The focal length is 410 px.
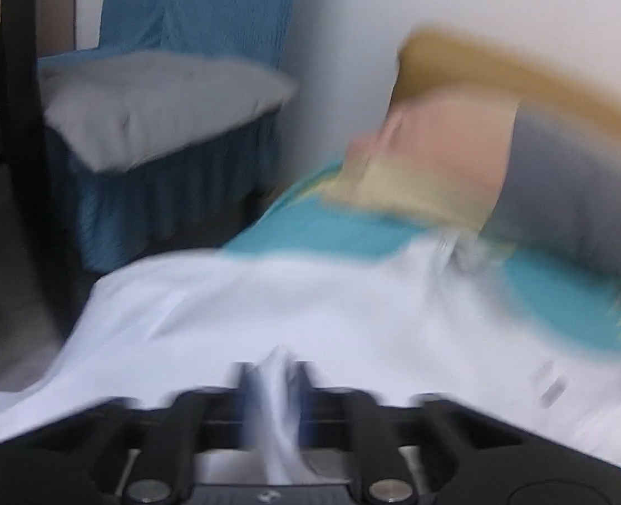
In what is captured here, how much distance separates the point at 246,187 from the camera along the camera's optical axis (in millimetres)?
781

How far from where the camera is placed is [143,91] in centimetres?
60.0

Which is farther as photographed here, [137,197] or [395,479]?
[137,197]

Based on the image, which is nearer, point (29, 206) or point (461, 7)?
point (29, 206)

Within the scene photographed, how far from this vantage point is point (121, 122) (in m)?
0.537

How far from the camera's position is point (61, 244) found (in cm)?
55.1

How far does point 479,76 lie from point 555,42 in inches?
7.61

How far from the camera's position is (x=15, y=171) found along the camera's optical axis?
1.464ft

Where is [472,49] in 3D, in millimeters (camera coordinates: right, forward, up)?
(294, 632, 363)

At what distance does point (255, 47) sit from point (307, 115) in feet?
0.819

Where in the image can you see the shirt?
[276,418]

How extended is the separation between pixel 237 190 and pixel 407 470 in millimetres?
735

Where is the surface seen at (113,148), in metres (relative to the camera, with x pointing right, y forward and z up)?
(-0.262, 0.499, 0.144)

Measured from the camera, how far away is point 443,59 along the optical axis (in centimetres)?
63.6

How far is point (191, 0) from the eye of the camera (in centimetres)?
76.5

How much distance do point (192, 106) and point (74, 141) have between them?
21.4 centimetres

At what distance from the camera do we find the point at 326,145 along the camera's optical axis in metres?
0.919

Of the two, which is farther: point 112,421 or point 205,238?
point 205,238
